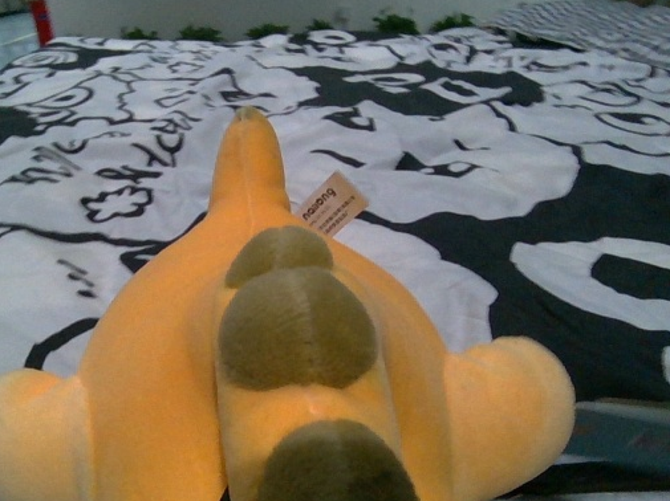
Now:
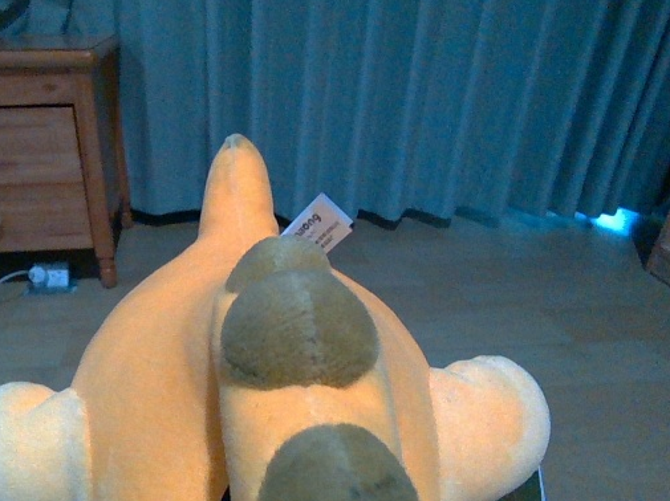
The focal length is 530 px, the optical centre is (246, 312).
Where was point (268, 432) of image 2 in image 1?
moved
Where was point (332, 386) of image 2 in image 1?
moved
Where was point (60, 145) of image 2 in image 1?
hidden
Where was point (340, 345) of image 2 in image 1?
moved
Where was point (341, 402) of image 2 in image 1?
moved
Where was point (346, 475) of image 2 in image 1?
on the gripper
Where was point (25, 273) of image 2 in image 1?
hidden
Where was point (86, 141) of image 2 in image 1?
hidden
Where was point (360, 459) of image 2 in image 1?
on the gripper
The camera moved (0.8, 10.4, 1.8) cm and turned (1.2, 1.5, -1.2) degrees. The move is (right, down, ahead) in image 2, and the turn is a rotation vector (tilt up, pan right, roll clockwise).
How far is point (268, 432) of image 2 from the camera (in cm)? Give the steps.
Match in image 1: it moved, so can't triangulate
Estimated depth: about 7.1 cm
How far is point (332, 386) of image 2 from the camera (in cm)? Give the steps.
Match in image 1: it moved, so can't triangulate
Estimated depth: about 7.3 cm
